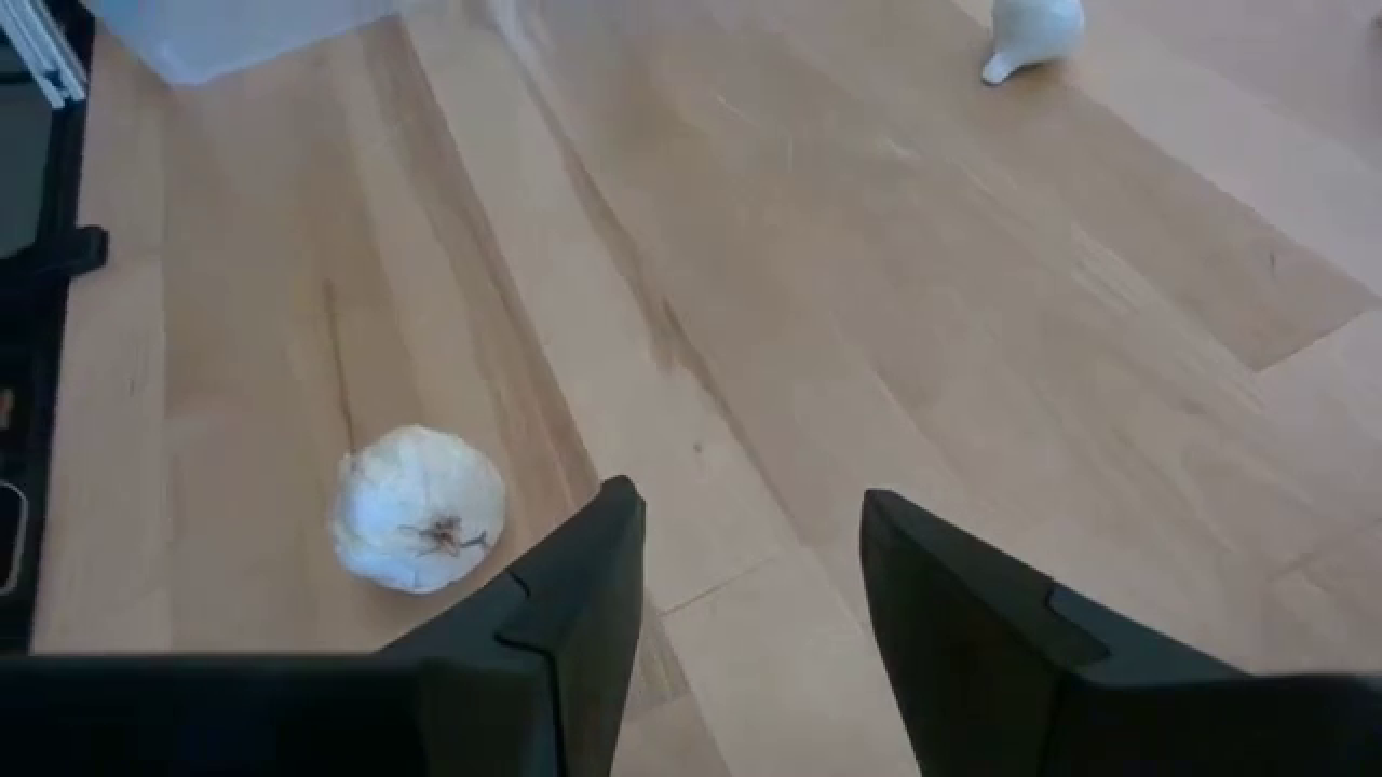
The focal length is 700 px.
how wide the garlic bulb is? In cm, please. -> 4.6cm.
Estimate the distance between the camera and the garlic bulb. In cm, please. -> 18.1cm.
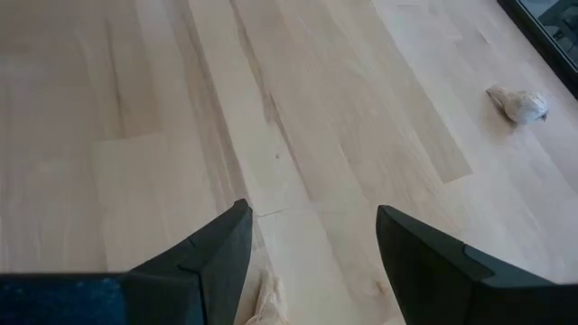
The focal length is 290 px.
how wide the clove is? In cm, please. -> 3.7cm.
Estimate the distance between the camera and the clove. In cm, please. -> 34.3cm.
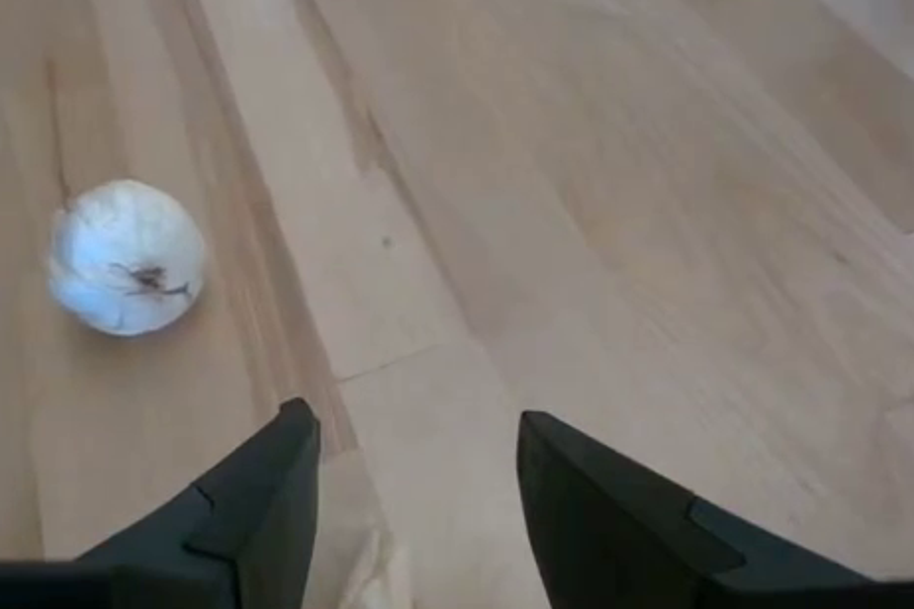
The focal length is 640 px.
Estimate the distance between the camera and the garlic bulb. In cm, please. -> 18.0cm.
